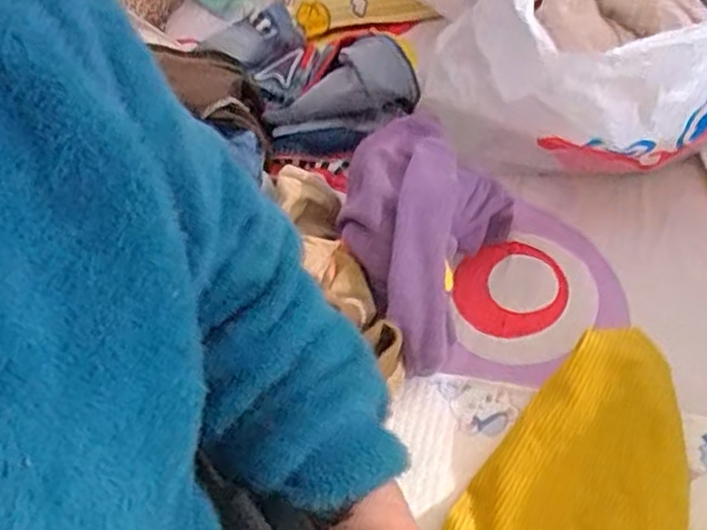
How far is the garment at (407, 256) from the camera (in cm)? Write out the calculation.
Opposite edges: (499, 186), (409, 372)
Real size ≈ 18.1 cm
Size in pixels = √((499 - 409)² + (372 - 186)²) = 207 px
Focal length ≈ 720 px
Depth = focal length × real size / size in pixels = 720 × 18.1 / 207 = 63.0 cm
